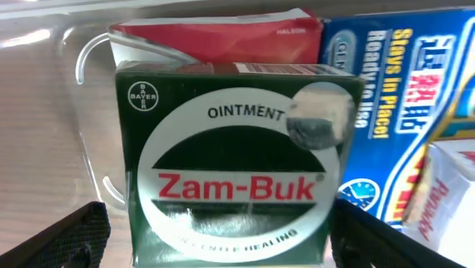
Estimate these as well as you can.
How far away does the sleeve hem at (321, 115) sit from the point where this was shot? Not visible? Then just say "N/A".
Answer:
N/A
Locate the green Zam-Buk ointment box with one point. Not visible? Then just say "N/A".
Answer:
(234, 176)
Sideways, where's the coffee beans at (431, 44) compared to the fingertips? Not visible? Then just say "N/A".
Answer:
N/A
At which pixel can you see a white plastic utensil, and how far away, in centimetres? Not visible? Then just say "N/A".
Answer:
N/A
